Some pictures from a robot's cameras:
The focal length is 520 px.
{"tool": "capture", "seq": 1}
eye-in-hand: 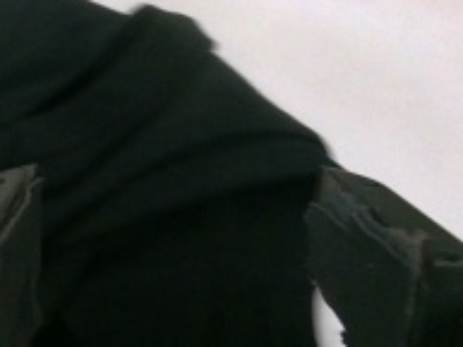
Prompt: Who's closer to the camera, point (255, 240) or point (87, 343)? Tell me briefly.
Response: Point (87, 343) is closer.

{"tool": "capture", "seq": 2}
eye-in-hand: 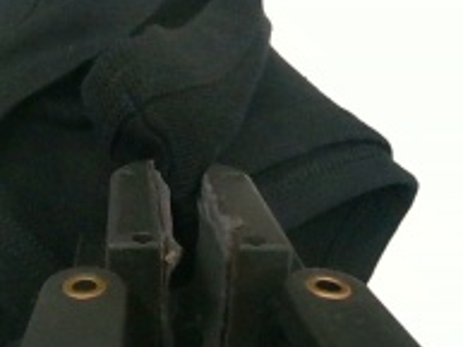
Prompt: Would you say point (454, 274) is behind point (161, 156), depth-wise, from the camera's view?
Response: Yes.

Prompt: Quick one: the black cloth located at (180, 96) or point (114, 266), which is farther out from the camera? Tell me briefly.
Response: It's the black cloth located at (180, 96).

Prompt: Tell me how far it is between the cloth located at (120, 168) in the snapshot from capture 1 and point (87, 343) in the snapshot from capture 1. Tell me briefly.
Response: About 5.9 centimetres.

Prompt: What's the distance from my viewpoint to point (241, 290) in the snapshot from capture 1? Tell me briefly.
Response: Its depth is about 18.9 centimetres.

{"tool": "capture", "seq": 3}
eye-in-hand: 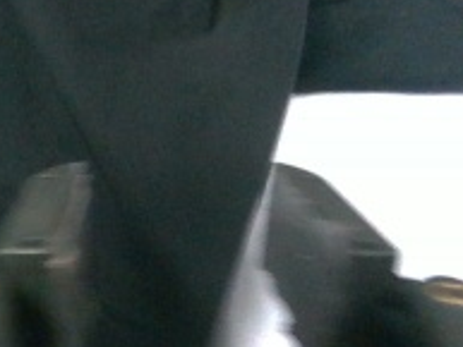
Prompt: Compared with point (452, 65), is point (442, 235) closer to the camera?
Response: Yes.

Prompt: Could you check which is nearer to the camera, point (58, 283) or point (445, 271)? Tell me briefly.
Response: Point (58, 283) is closest.

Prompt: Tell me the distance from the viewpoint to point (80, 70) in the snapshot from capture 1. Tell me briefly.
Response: Around 18.6 centimetres.

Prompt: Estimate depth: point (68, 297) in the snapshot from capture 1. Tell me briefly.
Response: Roughly 16.8 centimetres from the viewpoint.

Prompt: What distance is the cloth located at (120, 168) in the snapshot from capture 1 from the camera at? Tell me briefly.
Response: Depth: 17.6 centimetres.

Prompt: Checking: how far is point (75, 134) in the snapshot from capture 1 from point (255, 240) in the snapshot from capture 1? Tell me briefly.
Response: ~7.9 centimetres

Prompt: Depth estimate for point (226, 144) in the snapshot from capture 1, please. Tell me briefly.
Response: The depth is 18.6 centimetres.

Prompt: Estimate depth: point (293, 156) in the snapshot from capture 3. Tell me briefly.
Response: About 21.3 centimetres from the camera.

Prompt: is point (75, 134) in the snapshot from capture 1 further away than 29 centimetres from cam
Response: No.

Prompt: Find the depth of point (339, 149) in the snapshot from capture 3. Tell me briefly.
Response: Close to 21.5 centimetres.

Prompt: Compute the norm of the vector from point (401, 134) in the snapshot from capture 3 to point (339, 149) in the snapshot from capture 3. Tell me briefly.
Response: I'd say 2.5 centimetres.

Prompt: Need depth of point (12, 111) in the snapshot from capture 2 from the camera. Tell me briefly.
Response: Somewhere near 15.4 centimetres.

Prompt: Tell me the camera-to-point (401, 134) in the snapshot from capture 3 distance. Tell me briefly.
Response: Close to 22.0 centimetres.

